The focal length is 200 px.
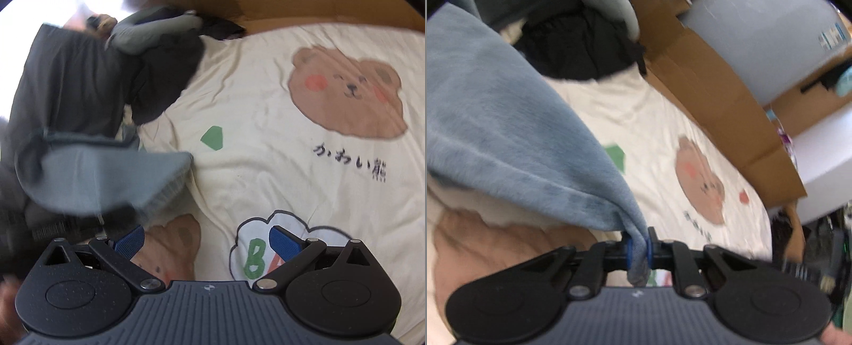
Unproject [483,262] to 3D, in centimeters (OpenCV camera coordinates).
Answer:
(-17.2, 8.9, 14.8)

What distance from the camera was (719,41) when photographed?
1.566 feet

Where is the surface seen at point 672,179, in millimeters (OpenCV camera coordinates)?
(73, -6, 405)

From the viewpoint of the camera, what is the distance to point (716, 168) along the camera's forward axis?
0.56 meters

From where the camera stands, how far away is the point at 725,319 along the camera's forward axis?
40mm

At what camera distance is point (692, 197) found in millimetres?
421

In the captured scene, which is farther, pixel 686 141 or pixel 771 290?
pixel 686 141

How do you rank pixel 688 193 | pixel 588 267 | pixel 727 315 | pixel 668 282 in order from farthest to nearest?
pixel 688 193 > pixel 668 282 > pixel 588 267 > pixel 727 315

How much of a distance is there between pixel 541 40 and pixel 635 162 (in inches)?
12.77

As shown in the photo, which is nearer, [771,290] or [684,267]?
[771,290]

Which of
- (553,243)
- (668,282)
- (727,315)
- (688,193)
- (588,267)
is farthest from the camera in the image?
(688,193)

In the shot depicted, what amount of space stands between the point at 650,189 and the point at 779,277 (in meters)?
0.30

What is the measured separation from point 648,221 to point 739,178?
19.68 inches

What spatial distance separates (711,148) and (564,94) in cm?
48.2

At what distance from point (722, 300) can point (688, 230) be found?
33.6 cm

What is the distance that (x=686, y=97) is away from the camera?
635 millimetres

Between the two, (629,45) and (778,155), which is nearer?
(629,45)

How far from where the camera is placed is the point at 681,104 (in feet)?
2.14

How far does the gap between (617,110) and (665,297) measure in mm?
381

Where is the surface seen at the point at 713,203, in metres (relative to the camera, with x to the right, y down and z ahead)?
(0.194, 0.055, 0.468)

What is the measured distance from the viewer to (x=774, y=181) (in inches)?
24.31

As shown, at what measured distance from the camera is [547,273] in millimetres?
64

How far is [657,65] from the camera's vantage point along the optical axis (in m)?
0.61
